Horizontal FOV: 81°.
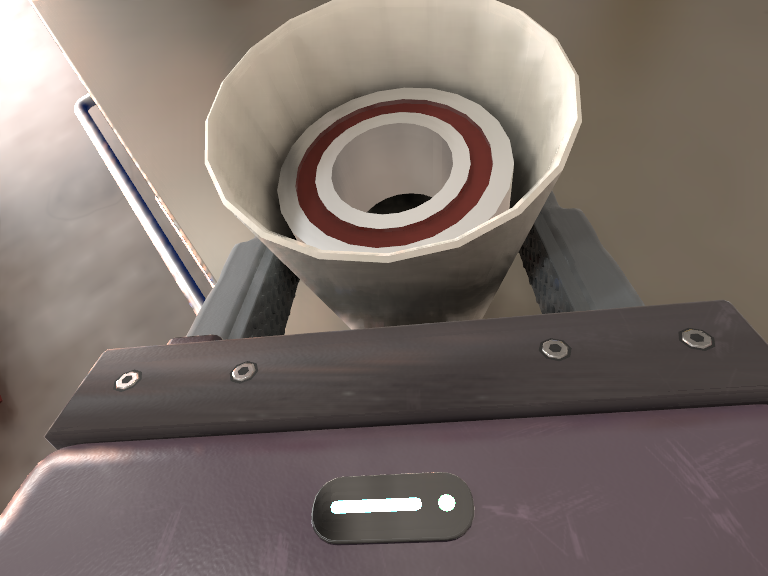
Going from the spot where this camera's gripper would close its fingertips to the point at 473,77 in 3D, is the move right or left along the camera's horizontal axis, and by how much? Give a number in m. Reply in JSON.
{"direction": "right", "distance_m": 0.019}

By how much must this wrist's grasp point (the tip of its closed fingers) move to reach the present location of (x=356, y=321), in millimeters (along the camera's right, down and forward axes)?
(-15, 38, -29)

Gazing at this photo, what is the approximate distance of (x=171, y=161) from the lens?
0.877ft

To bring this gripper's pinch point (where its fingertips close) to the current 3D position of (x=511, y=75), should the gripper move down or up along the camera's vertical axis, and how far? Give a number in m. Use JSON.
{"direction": "up", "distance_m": 0.027}

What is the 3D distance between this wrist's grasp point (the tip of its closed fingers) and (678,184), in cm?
14.5

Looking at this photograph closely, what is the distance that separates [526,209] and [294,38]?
0.266 ft

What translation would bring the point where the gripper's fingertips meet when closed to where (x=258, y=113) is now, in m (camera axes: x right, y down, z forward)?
(-0.041, -0.019, -0.040)

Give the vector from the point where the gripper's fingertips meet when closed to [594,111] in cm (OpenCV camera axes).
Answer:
(10.6, -6.6, 8.1)

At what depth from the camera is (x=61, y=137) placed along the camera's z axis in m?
2.03

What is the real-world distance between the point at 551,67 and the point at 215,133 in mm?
79

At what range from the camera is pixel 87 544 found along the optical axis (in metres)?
0.06

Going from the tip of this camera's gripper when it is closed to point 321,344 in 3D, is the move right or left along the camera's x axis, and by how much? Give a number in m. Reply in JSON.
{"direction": "left", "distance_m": 0.018}

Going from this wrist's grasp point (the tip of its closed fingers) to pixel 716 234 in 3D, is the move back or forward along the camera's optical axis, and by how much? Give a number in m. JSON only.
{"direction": "forward", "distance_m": 0.040}

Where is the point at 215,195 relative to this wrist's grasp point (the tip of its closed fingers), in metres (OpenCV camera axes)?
(-0.101, -0.023, 0.089)

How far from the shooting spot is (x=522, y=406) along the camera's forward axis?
2.48 inches

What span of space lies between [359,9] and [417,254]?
8.0 centimetres

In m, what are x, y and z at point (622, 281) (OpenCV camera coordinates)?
(0.053, -0.001, 0.100)

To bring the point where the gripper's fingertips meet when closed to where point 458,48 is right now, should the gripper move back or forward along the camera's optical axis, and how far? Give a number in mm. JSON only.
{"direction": "back", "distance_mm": 36}

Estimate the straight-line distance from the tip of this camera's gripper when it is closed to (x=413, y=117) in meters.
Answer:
0.04

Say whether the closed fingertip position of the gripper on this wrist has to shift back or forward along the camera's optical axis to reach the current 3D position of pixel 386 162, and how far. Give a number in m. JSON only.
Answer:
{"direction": "back", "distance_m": 0.019}
